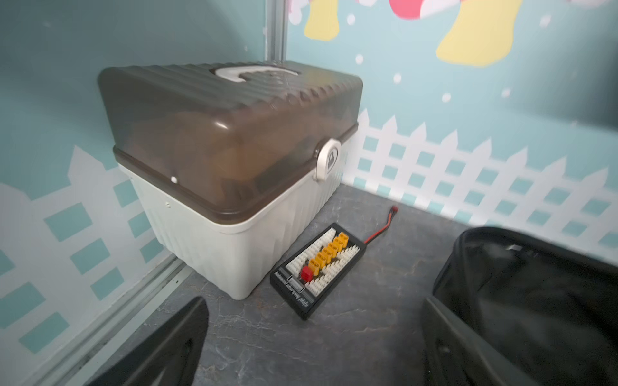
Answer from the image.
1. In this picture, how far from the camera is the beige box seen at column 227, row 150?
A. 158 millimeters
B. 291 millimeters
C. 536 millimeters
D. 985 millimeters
A
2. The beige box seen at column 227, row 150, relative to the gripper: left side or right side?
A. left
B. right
A
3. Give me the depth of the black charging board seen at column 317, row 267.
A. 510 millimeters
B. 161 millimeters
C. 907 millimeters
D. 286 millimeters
D
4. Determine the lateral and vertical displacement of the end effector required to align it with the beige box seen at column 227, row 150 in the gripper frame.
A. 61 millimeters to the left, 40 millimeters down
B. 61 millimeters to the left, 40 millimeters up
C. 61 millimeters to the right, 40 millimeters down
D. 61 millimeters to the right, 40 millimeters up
B
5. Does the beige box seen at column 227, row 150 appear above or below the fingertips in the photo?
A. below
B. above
B
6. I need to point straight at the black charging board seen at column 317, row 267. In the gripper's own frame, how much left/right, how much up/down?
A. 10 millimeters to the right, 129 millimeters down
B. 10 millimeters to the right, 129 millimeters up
A
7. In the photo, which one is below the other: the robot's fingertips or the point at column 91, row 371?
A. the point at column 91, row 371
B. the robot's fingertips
A
